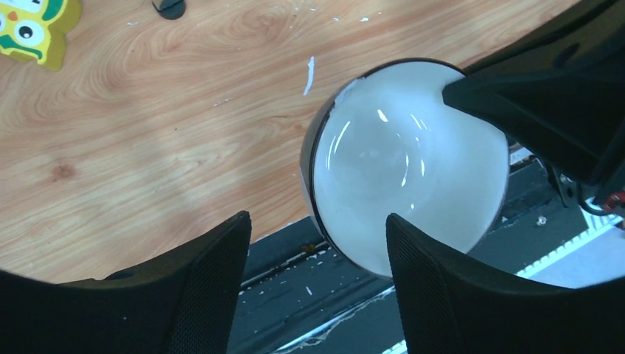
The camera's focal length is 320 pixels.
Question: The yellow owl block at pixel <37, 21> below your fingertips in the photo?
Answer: no

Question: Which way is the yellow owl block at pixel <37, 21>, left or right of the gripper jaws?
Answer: left

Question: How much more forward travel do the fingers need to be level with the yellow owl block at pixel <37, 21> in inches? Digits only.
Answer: 5.4

